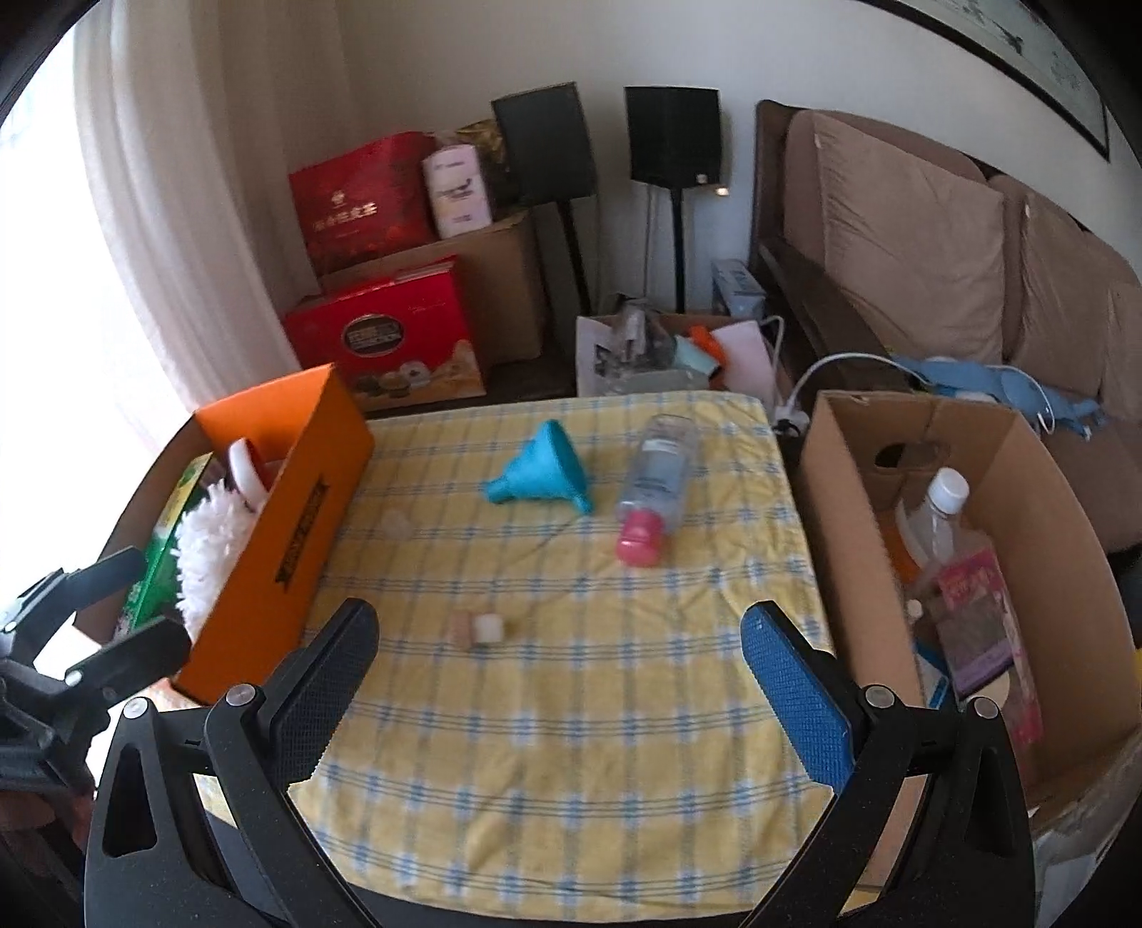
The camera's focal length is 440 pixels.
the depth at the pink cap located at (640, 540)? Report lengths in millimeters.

267

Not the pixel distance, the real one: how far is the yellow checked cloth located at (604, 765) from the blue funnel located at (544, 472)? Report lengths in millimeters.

190

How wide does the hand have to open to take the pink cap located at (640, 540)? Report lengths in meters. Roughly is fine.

0.03

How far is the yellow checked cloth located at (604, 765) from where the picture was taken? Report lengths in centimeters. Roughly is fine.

20

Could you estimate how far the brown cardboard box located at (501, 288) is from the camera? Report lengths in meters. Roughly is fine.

0.72

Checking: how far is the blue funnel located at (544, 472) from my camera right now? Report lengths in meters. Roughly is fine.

0.30

